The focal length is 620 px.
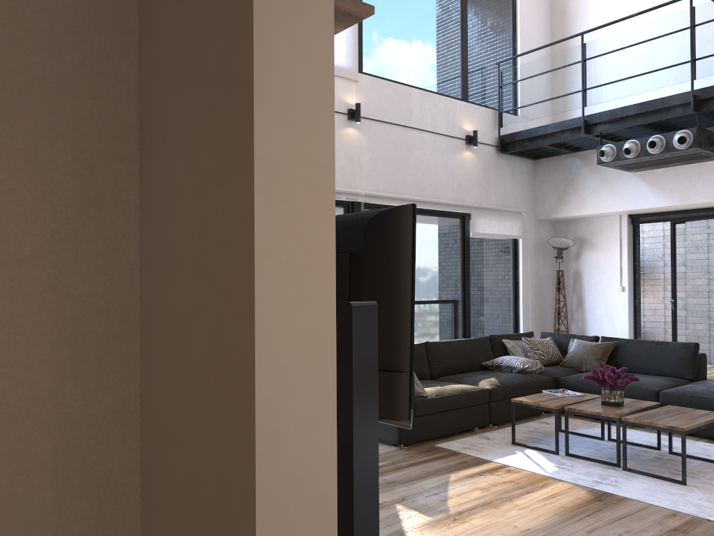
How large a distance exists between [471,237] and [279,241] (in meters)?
6.53

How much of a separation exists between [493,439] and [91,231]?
14.4 feet

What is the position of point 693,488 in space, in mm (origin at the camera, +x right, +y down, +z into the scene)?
(2023, 1266, 3718)

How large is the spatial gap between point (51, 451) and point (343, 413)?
1.93 feet

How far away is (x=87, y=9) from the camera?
103 cm

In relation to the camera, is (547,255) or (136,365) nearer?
(136,365)

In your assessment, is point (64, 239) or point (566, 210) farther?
point (566, 210)

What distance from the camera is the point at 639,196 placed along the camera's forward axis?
679 cm

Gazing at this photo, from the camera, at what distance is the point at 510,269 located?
762 cm

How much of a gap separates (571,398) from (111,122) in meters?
4.40

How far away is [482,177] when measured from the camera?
23.5 feet

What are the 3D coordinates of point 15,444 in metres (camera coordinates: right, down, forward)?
(-0.53, 0.26, 0.95)

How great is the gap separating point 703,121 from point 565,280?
8.32 ft

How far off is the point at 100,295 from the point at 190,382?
0.25m

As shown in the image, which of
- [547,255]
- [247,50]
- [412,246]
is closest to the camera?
[247,50]

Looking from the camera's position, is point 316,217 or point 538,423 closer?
point 316,217

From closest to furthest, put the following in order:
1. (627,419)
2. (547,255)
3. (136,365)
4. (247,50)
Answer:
(247,50) < (136,365) < (627,419) < (547,255)

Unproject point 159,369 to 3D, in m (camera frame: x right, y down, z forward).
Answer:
(-0.32, 0.15, 1.01)

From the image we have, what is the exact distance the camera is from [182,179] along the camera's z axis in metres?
0.94

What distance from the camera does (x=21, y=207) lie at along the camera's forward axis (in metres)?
0.97

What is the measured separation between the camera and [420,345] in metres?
5.85

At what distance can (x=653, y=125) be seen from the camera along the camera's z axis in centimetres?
623

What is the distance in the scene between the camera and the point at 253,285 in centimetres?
77
